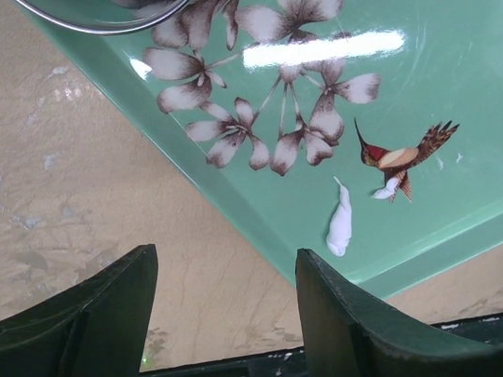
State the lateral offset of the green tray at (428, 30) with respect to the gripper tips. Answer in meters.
0.097 to the right
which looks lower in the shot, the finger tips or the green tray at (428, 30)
The finger tips.
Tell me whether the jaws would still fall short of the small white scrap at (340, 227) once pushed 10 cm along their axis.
No.
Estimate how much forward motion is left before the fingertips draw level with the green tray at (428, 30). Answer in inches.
4.2
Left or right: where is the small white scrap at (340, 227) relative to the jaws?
right
